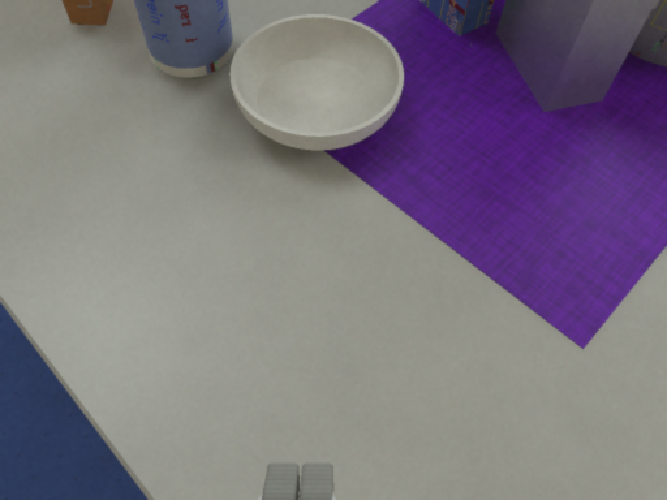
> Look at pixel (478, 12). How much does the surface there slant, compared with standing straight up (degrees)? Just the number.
0
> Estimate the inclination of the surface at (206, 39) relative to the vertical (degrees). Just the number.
0
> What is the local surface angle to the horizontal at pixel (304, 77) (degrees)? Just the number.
0
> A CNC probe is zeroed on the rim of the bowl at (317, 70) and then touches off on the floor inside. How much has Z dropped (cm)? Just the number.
2.2
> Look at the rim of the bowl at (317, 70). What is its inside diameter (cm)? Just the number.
9.3
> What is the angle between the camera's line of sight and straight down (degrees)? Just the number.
32
